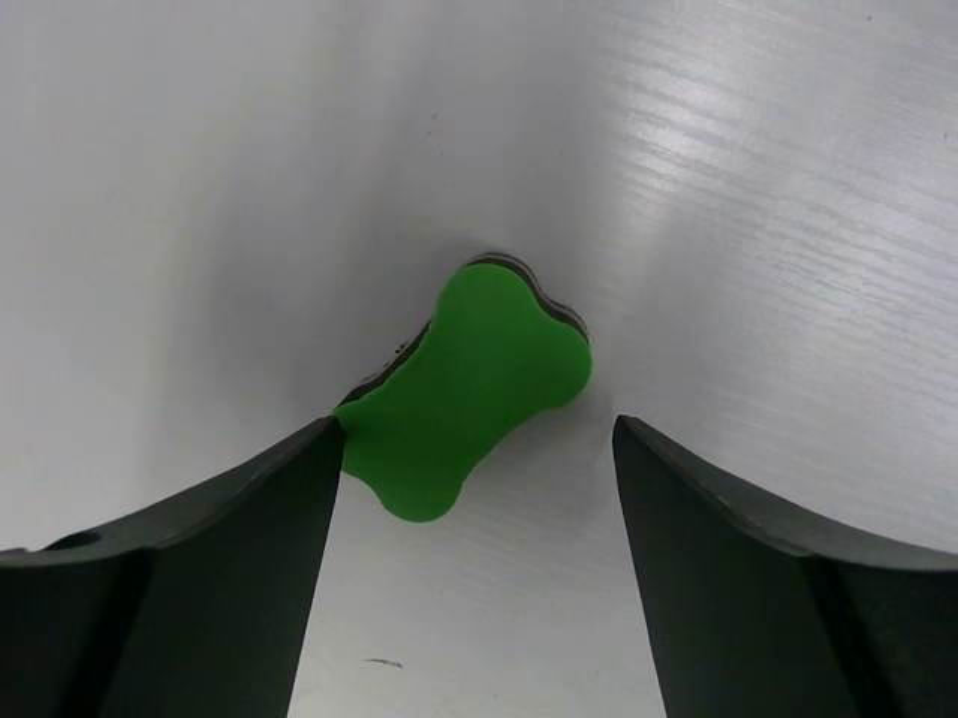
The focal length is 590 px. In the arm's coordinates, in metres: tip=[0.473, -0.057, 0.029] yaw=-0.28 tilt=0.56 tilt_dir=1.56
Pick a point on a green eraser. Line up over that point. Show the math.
Green eraser: at (472, 382)
Going straight down, the gripper lands at: (476, 433)
Offset right in the image ≈ -0.001 m
Offset up in the image ≈ 0.014 m
Image right, in the arm's axes = (cos(yaw), sin(yaw)) = (cos(-0.28), sin(-0.28)) = (0.961, -0.276)
Image up, in the arm's axes = (-sin(yaw), cos(yaw)) = (0.276, 0.961)
Move = offset right · image right + offset up · image up = -0.001 · (0.961, -0.276) + 0.014 · (0.276, 0.961) = (0.003, 0.014) m
Goal = tip + move = (0.473, -0.057) + (0.003, 0.014) = (0.476, -0.043) m
Length of the move = √(0.003² + 0.014²) = 0.014 m
Lined up before moving (within 0.02 m)? 0.014 < 0.02, so yes
